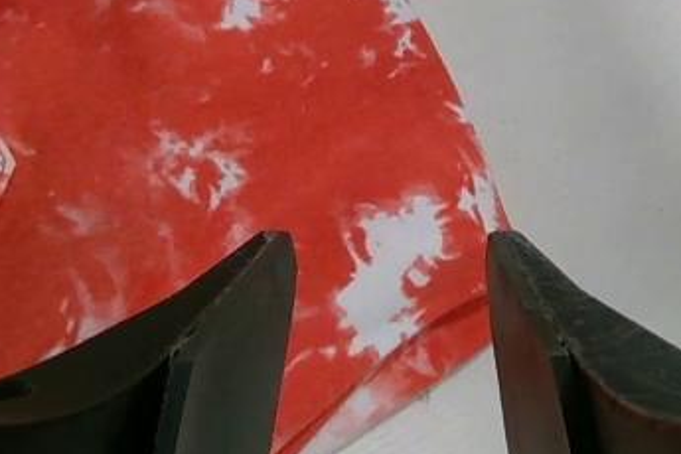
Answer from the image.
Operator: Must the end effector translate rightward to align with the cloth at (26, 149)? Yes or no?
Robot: No.
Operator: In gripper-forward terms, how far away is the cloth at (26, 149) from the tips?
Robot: 0.080 metres.
